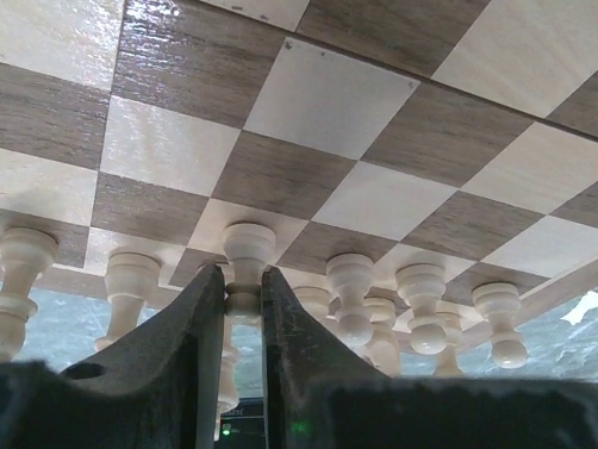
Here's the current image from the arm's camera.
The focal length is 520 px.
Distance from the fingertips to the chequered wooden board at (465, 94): 7.5cm.
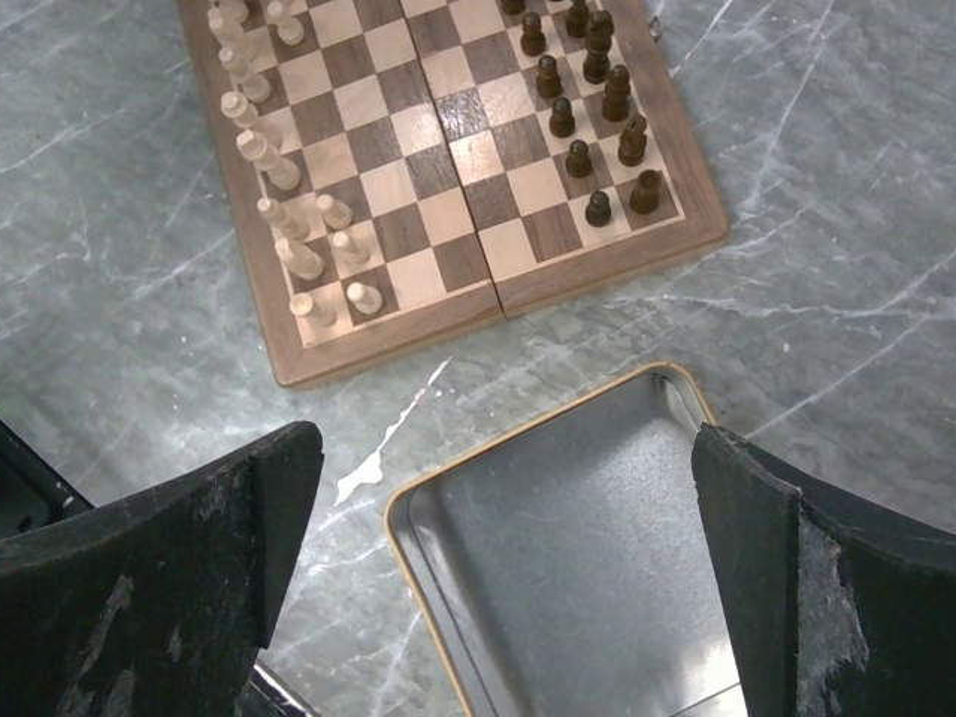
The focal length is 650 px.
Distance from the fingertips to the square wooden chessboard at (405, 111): 31.9cm.
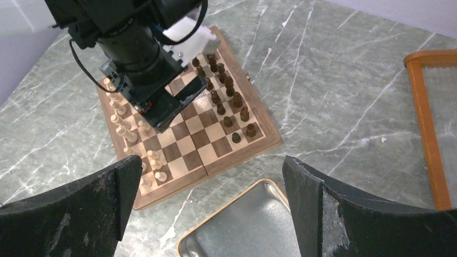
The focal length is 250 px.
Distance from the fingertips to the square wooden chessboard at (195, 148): 30.0cm.
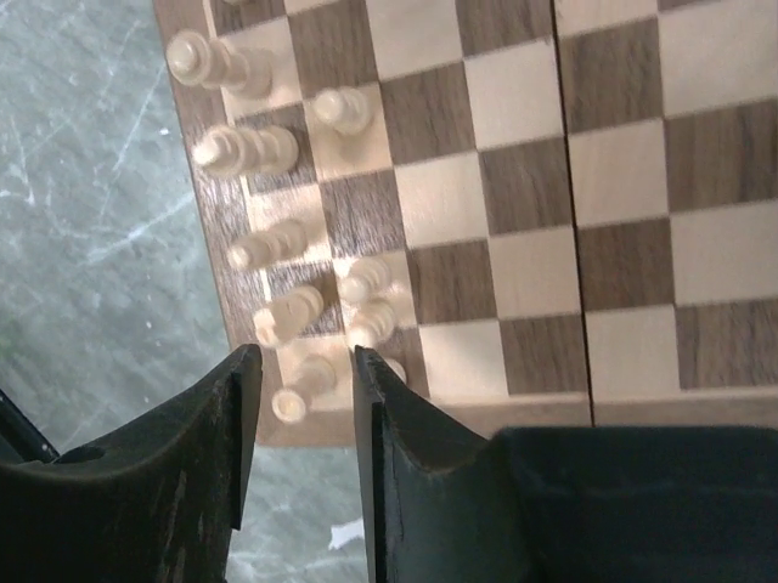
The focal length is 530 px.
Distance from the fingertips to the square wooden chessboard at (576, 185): 10.7cm.
